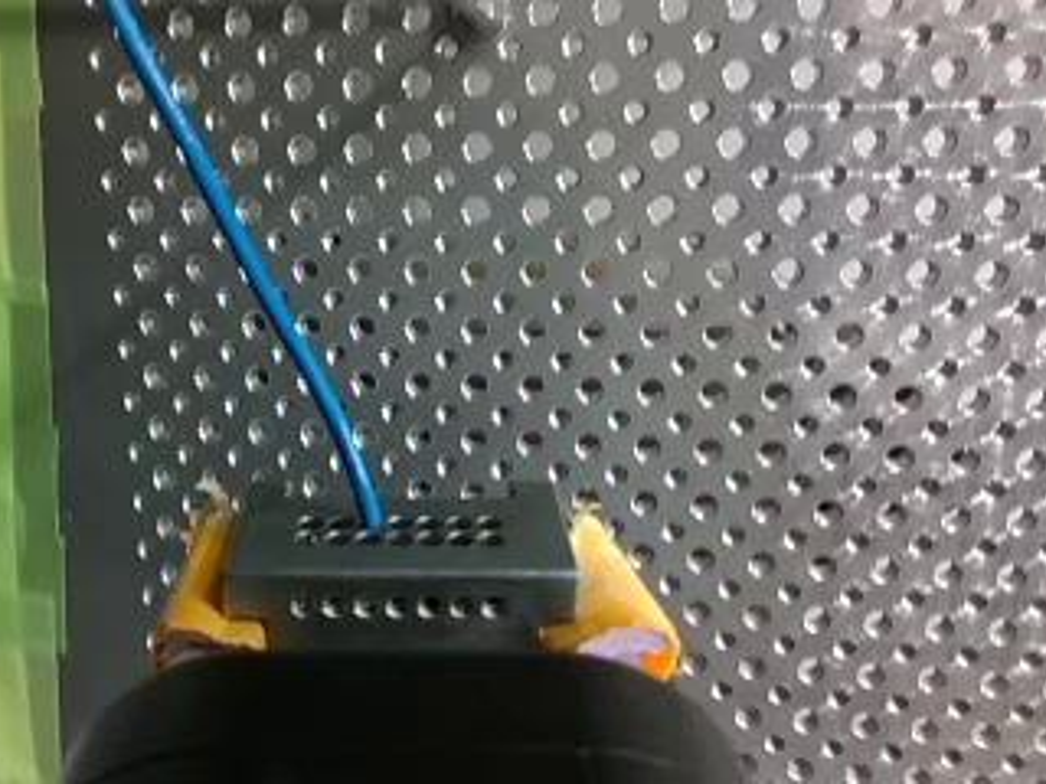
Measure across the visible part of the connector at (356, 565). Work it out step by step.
Physical size ≈ 4.0 cm
Endpoints: (227, 565), (573, 565)
Size in the image = 573 - 227 = 346 px
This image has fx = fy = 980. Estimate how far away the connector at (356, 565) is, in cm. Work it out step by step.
Depth = focal length × physical size / size in the image = 980 × 4.0 / 346 = 11.3 cm
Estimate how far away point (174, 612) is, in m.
0.12
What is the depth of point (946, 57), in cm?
29.3
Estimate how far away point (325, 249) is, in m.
0.34
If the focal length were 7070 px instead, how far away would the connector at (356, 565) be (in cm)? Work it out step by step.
Depth = focal length × physical size / size in the image = 7070 × 4.0 / 346 = 81.7 cm
